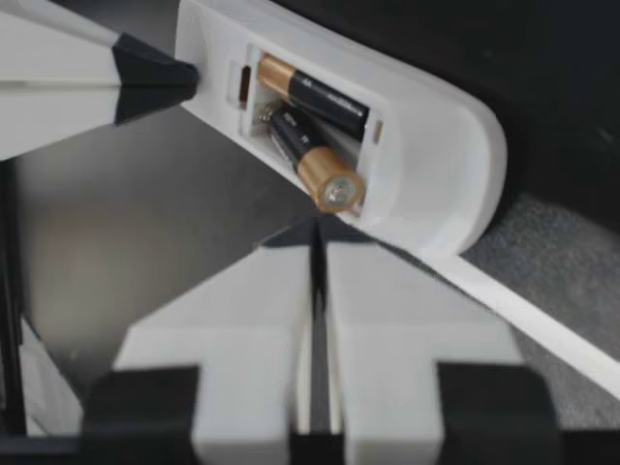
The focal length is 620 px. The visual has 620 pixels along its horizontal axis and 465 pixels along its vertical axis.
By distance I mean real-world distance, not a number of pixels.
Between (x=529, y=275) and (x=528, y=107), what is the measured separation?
0.149ft

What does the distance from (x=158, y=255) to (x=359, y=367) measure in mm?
296

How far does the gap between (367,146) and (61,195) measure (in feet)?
1.106

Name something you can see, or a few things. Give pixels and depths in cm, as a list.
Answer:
- battery [310, 160]: 18.2 cm

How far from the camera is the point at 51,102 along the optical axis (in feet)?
0.637

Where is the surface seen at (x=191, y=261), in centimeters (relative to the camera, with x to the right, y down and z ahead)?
(-5.9, 1.0, 31.7)

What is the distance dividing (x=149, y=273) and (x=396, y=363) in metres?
0.312

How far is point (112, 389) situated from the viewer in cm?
6.1

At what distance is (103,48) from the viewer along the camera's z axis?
197mm

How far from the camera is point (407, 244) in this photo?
0.178 m

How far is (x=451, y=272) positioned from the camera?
0.624 ft

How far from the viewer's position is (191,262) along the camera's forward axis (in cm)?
31.7

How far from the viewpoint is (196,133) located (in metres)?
0.287

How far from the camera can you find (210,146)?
0.919 ft

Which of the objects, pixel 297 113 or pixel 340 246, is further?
pixel 297 113

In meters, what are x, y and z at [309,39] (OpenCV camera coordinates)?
(0.001, -0.064, 0.194)

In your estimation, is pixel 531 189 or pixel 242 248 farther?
pixel 242 248

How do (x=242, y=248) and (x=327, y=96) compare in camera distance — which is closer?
(x=327, y=96)
